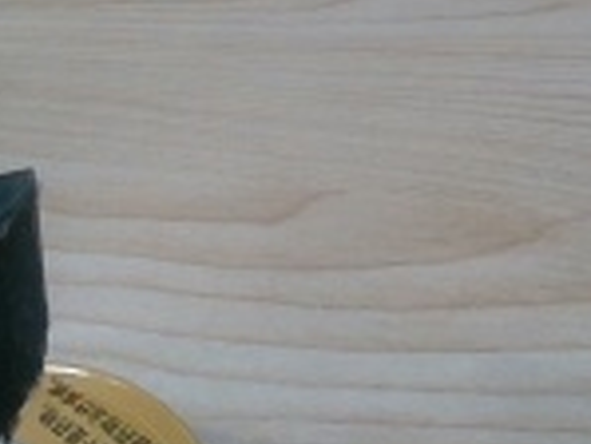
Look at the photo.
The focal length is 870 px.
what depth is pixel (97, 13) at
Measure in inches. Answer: 11.1 inches
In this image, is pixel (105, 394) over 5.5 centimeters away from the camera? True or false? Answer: True
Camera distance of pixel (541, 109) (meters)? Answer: 0.220 meters
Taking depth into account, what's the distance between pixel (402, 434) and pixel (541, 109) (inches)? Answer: 4.1 inches
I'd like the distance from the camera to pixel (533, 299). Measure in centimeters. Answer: 17.2 centimeters
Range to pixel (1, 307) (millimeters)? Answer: 85 millimeters
